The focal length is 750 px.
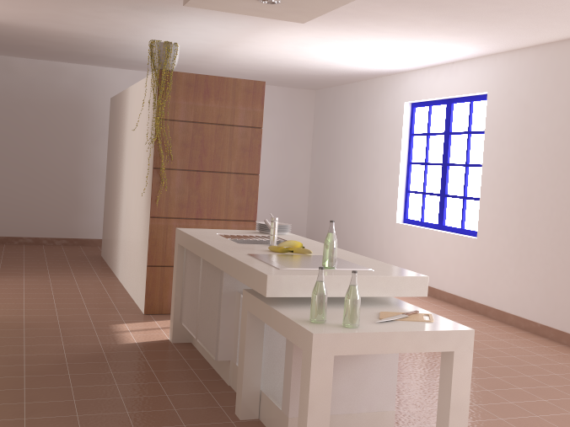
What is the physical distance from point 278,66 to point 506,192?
3544 mm

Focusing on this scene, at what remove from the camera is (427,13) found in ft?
17.9

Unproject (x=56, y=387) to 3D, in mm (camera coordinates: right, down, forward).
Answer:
(-1238, 946, 4184)

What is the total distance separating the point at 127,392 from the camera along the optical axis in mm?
4168

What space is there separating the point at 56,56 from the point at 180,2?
4.41 metres

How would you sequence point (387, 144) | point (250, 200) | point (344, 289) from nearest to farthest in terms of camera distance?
1. point (344, 289)
2. point (250, 200)
3. point (387, 144)

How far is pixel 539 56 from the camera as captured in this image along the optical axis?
20.9 ft

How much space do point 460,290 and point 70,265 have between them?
437 centimetres

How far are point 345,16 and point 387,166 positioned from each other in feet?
11.5

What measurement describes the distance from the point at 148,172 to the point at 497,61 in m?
3.41

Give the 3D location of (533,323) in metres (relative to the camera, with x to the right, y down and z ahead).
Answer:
(2.13, 0.95, 6.32)

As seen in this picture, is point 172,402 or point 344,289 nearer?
point 344,289

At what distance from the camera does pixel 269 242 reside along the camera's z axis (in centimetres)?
497

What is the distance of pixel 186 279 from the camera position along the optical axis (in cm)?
517

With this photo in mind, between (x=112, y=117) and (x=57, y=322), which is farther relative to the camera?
(x=112, y=117)

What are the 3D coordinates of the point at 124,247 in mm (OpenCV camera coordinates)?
(-1596, 334, 7597)

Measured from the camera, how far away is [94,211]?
10.6 m

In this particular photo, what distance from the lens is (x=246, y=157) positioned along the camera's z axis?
6.38m

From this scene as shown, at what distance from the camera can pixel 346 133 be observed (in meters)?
10.3

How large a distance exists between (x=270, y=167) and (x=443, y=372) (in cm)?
837

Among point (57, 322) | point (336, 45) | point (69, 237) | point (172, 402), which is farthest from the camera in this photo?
point (69, 237)

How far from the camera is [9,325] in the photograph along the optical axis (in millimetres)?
5591

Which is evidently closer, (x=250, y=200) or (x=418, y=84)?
(x=250, y=200)
